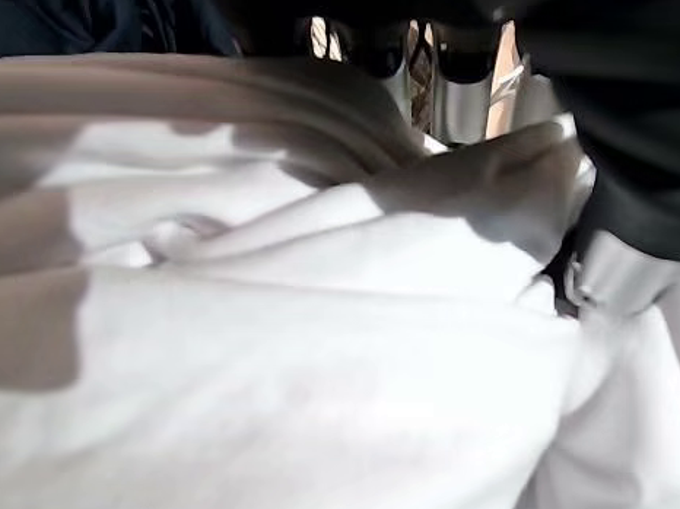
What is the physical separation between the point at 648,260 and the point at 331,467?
7.0 centimetres

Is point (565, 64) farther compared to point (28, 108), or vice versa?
point (28, 108)

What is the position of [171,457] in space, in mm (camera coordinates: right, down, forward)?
(-30, 36, 84)

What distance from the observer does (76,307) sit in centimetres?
8.7

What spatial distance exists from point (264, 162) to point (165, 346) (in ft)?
0.14

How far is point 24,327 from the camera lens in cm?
8.9

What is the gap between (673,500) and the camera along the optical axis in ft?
0.30

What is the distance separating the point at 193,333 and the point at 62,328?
0.03 m

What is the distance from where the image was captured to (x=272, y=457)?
7.9 centimetres

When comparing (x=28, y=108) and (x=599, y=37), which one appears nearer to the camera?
(x=599, y=37)

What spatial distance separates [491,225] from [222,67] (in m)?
0.07

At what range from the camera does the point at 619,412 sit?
96mm

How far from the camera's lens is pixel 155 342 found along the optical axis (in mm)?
83

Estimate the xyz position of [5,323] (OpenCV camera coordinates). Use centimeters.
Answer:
(-6.0, 1.3, 9.0)

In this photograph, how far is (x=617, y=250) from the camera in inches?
3.31

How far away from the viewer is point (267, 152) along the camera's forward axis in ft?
0.33

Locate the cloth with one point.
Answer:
(299, 409)
